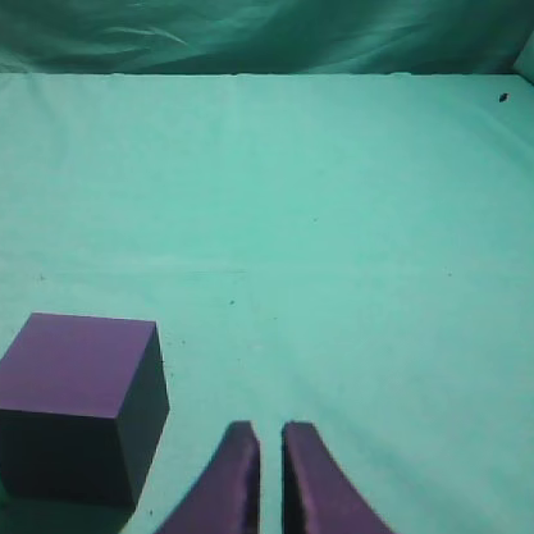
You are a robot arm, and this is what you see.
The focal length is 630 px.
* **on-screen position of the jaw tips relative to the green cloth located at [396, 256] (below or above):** below
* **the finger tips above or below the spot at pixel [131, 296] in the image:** below
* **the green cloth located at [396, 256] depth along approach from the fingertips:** 25.8 centimetres
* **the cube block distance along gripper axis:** 8.7 centimetres
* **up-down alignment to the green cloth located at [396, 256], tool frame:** 7.2 centimetres down
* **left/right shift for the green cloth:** 8.6 centimetres right
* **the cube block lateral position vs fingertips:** 6.6 centimetres left
